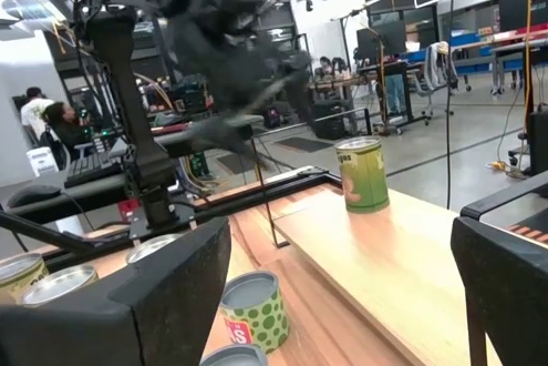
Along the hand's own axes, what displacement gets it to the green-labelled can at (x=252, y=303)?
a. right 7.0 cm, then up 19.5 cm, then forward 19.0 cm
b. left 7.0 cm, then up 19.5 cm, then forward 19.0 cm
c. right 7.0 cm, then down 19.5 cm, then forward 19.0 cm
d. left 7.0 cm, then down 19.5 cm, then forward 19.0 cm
d
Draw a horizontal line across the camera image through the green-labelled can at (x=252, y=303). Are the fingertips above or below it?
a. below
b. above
b
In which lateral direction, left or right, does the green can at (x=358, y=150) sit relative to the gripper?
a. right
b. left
a
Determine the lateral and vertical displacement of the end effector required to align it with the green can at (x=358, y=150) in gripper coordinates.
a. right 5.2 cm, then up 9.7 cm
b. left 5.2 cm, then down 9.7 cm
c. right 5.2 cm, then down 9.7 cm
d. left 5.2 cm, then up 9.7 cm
c
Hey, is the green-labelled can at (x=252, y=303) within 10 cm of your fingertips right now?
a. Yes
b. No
b
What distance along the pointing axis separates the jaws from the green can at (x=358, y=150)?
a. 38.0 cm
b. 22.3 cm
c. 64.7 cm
a
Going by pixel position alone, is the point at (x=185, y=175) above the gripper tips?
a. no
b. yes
b
